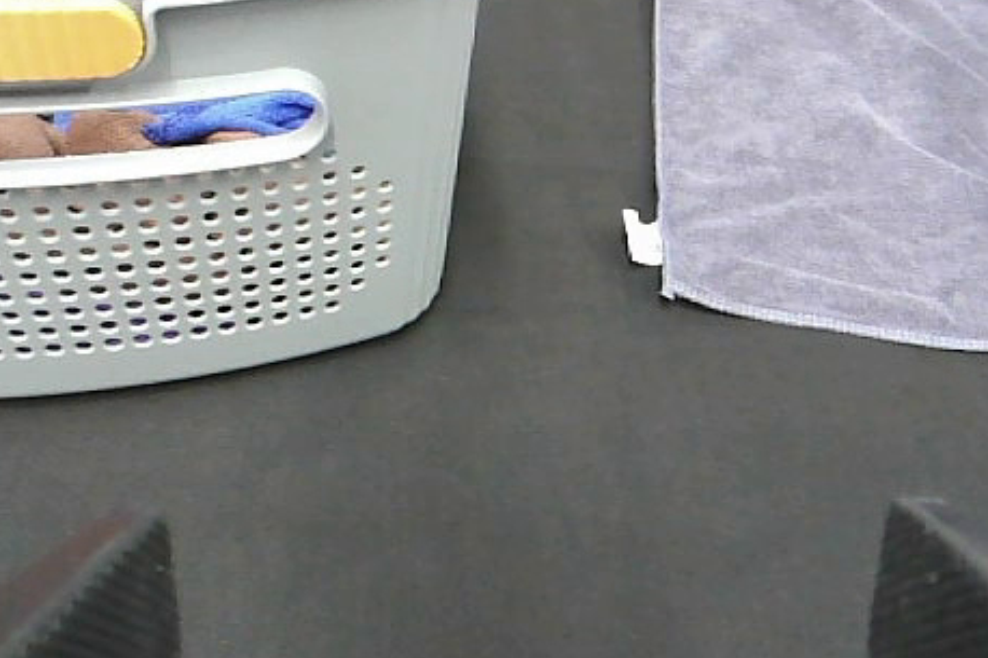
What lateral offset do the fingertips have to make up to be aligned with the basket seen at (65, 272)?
6.1 in left
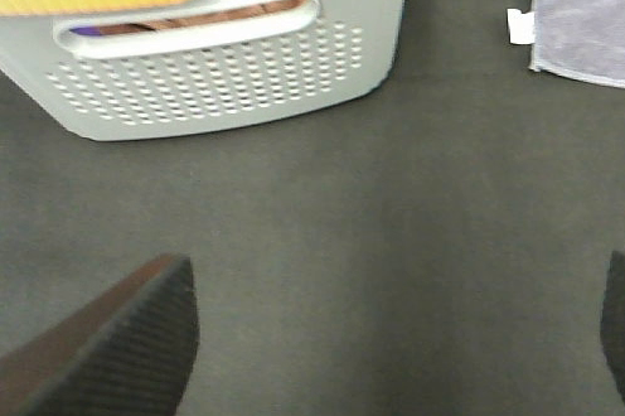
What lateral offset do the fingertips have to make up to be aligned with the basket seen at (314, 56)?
1.8 in left
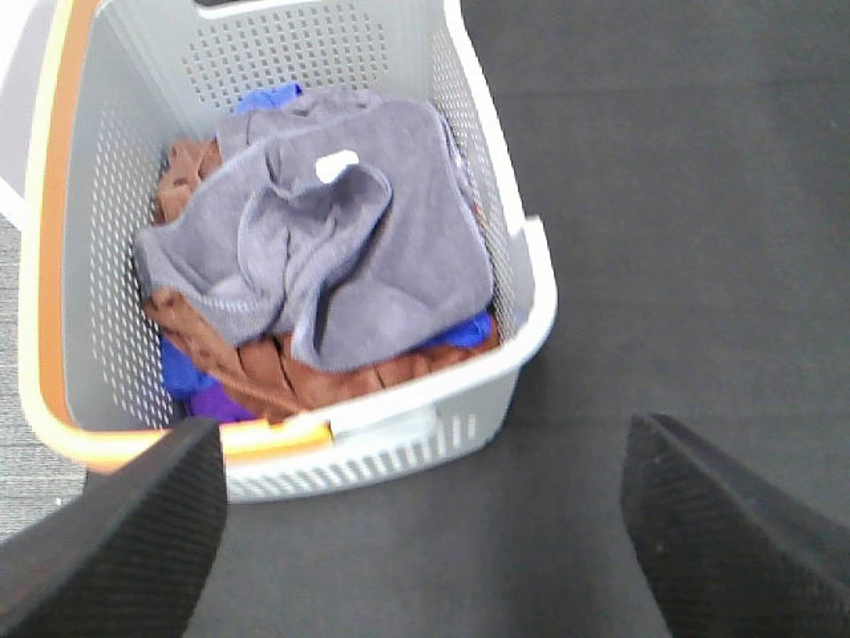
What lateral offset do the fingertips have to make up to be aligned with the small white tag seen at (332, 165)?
2.2 in left
